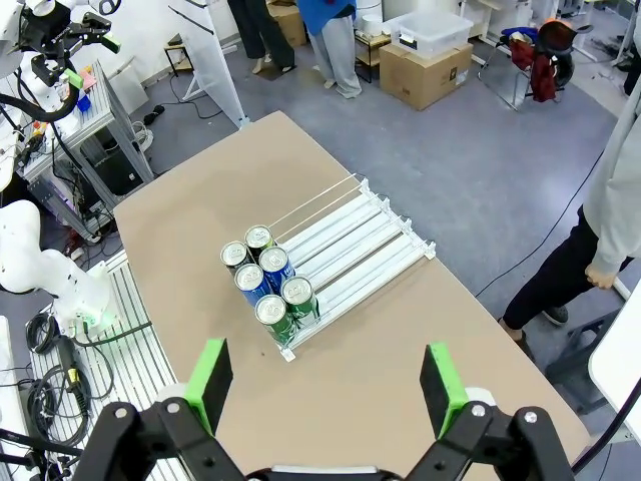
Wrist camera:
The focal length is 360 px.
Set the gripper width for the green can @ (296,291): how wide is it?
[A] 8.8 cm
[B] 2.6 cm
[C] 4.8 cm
[C] 4.8 cm
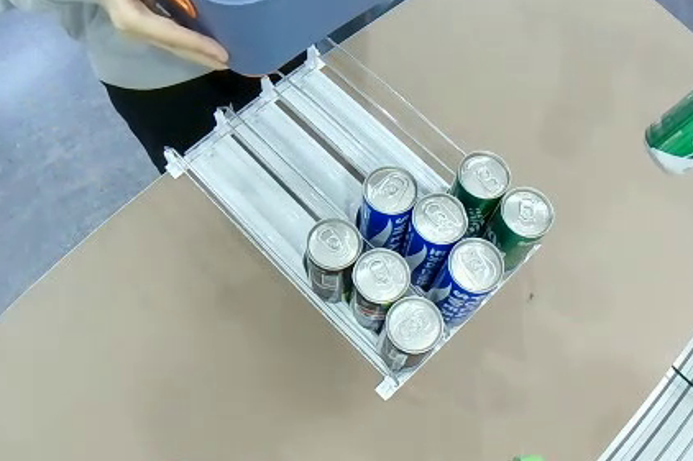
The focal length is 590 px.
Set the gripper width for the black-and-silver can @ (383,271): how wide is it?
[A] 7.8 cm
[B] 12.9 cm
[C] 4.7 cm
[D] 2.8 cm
[C] 4.7 cm
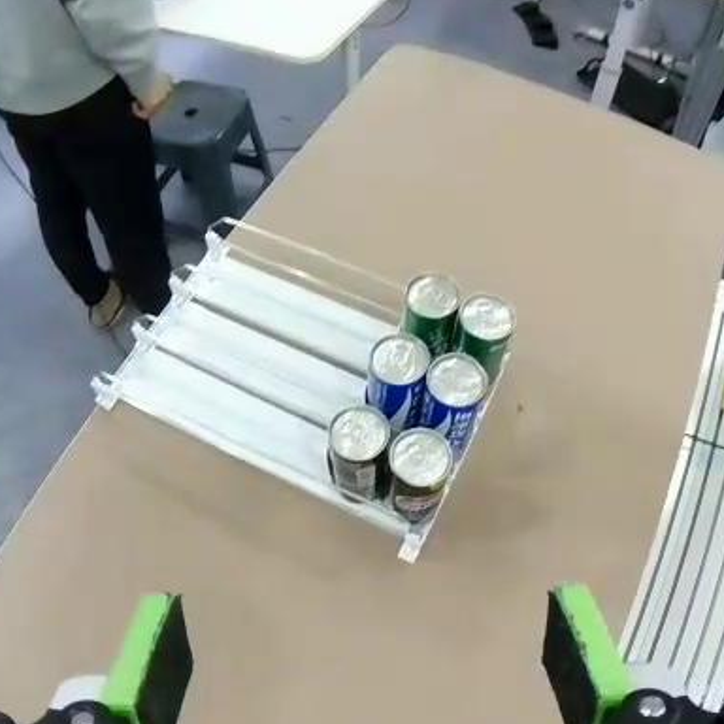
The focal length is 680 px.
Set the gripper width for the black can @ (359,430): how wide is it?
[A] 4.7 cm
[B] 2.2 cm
[A] 4.7 cm
